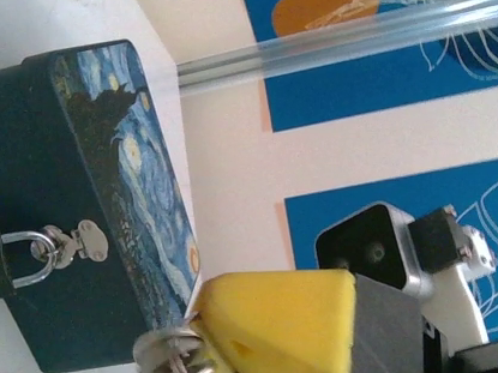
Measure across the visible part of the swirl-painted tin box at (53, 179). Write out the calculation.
Physical size ~ 16.1 cm
Edges: (17, 64), (111, 364)
Apparent size = sqrt((111 - 17)**2 + (364 - 64)**2) = 314 px
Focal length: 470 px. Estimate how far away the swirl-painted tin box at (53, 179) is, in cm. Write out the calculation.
Depth = focal length * physical size / apparent size = 470 * 16.1 / 314 = 24.1 cm
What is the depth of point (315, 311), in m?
0.116
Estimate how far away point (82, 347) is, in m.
0.263
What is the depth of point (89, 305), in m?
0.250
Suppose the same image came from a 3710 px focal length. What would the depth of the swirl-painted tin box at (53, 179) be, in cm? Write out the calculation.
Depth = focal length * physical size / apparent size = 3710 * 16.1 / 314 = 190.2 cm
